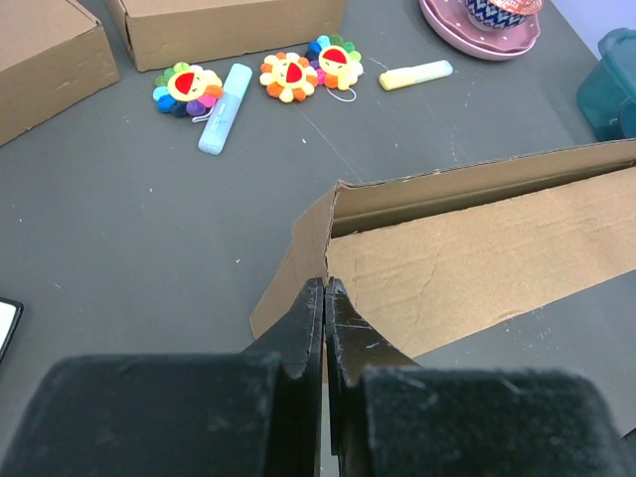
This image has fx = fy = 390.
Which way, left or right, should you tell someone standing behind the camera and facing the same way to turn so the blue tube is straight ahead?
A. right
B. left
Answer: B. left
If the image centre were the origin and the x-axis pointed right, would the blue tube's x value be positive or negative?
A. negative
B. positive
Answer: A. negative
